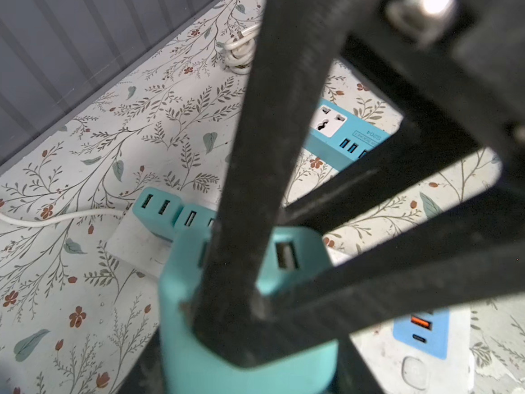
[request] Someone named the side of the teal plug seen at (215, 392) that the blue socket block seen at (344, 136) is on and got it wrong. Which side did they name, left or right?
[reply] Left
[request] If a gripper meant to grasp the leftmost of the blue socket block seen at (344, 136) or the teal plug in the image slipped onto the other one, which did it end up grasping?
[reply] The blue socket block
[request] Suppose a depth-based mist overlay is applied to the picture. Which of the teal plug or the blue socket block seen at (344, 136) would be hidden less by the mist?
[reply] The teal plug
